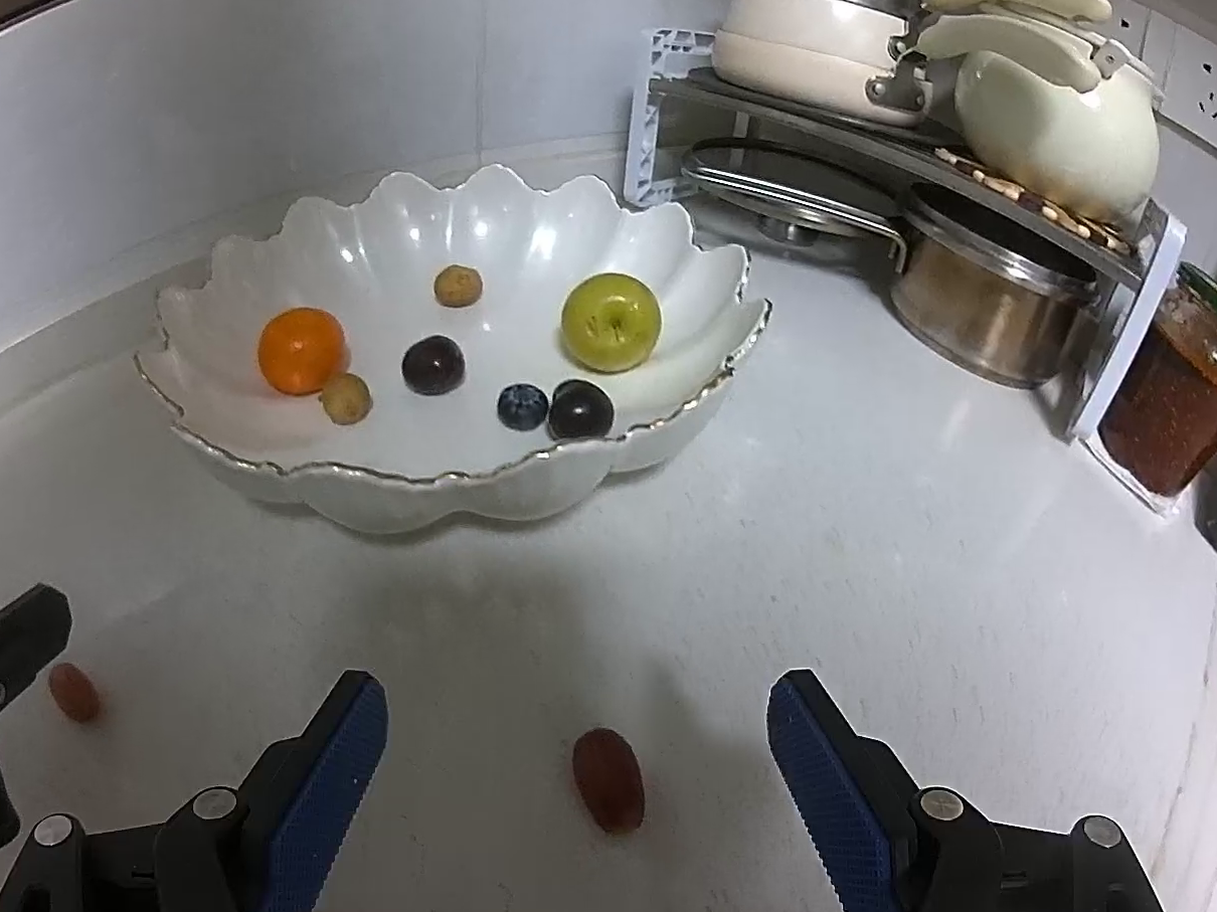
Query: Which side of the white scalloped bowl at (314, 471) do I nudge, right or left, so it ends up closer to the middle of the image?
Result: Left
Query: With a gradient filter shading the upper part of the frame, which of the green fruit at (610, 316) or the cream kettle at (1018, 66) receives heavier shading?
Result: The cream kettle
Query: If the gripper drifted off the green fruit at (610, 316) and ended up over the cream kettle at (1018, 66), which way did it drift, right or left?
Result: Right
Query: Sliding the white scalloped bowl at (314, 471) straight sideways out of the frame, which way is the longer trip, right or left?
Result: Right
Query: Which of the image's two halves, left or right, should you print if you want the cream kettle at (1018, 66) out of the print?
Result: Left
